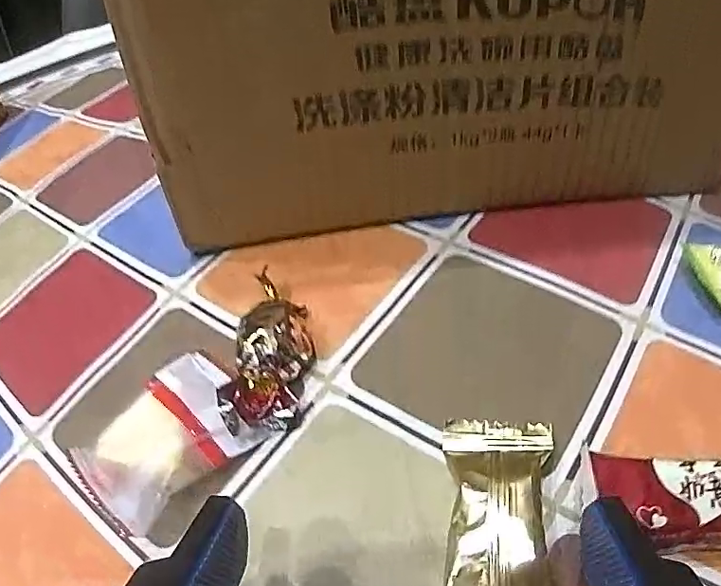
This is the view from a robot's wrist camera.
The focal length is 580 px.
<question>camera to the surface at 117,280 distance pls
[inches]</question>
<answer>The camera is 8.8 in from the surface at 117,280.</answer>
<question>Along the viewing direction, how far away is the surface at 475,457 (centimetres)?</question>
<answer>Maybe 14.2 cm.</answer>
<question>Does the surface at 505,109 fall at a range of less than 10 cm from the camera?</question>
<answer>no</answer>
